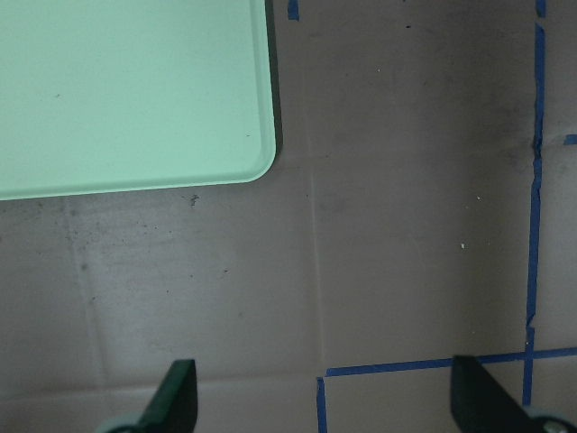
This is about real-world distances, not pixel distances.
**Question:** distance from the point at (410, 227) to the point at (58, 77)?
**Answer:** Roughly 15.0 in in a straight line.

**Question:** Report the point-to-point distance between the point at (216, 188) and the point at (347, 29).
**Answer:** Roughly 7.9 in.

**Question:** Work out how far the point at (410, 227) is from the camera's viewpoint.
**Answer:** About 17.4 in.

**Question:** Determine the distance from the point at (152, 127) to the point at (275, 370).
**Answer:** Estimated: 11.6 in.

